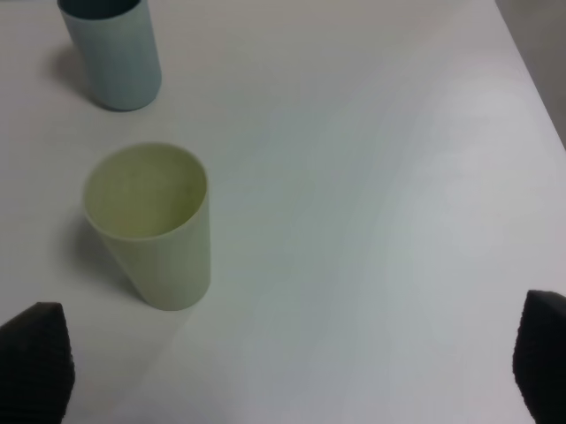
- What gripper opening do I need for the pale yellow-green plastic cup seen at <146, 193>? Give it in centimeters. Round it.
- The pale yellow-green plastic cup seen at <146, 193>: about 7 cm.
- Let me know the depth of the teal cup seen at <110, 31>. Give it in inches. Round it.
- Maybe 17 in.
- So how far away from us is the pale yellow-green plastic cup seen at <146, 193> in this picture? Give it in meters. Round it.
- Approximately 0.37 m.
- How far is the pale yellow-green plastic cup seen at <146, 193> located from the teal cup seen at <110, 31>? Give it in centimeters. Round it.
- Roughly 15 cm in a straight line.
